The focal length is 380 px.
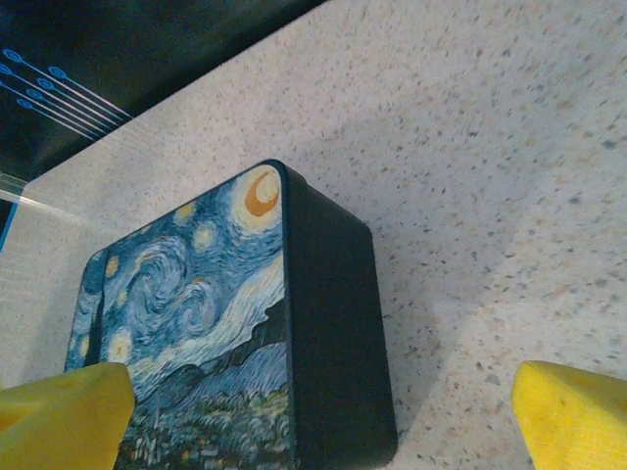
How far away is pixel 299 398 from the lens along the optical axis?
12.3cm

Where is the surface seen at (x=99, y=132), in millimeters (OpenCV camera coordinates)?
(-314, -155, 554)

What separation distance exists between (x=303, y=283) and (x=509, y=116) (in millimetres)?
132

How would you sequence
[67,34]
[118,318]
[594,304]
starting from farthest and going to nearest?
[67,34] → [118,318] → [594,304]

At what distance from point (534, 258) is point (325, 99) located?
17.7 cm

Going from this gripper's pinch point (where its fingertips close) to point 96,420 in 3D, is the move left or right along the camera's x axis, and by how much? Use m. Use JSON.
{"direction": "left", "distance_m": 0.048}

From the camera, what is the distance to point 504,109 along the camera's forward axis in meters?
0.188

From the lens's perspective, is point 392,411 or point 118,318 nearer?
point 392,411

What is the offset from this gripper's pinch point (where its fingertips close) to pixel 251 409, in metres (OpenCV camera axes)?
(-0.023, 0.024, 0.037)

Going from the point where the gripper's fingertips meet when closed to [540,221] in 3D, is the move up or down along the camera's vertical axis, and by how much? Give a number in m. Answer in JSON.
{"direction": "up", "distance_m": 0.042}

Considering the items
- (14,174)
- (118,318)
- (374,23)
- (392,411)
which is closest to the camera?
(392,411)

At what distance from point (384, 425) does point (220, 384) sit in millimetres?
73

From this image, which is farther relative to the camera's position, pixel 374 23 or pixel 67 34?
pixel 67 34

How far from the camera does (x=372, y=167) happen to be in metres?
0.227

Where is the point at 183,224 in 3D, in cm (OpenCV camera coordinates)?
(-6.5, -0.7, 19.0)

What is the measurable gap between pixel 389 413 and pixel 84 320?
181mm

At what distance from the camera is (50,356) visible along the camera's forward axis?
0.417 meters

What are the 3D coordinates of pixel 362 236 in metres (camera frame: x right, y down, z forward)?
(0.025, -0.001, 0.201)

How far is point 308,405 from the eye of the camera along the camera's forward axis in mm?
125

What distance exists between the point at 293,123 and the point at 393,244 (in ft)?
0.437

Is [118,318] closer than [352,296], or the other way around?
[352,296]

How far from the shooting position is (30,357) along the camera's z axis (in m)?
0.449

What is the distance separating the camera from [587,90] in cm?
16.7

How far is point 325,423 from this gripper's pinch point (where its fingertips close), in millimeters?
46

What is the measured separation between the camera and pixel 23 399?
0.072 m

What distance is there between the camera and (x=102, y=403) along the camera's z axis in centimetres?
8.3

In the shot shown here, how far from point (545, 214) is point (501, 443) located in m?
0.094
